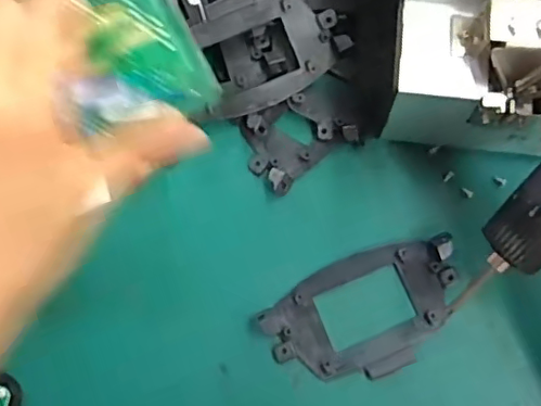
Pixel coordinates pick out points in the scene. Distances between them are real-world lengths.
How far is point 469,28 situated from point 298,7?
0.108m

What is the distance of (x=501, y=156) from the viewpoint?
39.0 cm

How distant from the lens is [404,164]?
0.392 m

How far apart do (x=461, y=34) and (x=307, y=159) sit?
123mm

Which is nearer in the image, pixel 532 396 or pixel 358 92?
pixel 532 396

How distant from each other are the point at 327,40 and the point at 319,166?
8.0 centimetres

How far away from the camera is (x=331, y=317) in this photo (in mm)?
368

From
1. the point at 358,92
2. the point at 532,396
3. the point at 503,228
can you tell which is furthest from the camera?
the point at 358,92

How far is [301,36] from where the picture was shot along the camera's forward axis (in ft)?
1.253

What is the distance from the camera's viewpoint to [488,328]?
368 millimetres

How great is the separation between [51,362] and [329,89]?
23.1 centimetres

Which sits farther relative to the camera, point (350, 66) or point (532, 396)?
point (350, 66)

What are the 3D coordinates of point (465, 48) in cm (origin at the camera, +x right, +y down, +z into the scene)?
(10.6, -8.3, 32.1)

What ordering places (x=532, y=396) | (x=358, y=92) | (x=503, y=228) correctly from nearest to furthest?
1. (x=503, y=228)
2. (x=532, y=396)
3. (x=358, y=92)

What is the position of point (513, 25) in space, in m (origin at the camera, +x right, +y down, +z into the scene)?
(0.126, -0.092, 0.305)

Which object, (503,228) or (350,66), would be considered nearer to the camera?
(503,228)

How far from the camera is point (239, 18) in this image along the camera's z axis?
0.378 metres

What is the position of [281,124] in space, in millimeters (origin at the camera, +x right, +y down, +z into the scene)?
(8, -52, 403)

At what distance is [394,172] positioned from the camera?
39.1cm

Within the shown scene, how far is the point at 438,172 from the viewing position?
0.392 meters

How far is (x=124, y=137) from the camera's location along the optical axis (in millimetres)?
247

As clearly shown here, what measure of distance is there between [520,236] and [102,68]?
0.198 metres

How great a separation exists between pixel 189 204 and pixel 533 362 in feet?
0.751
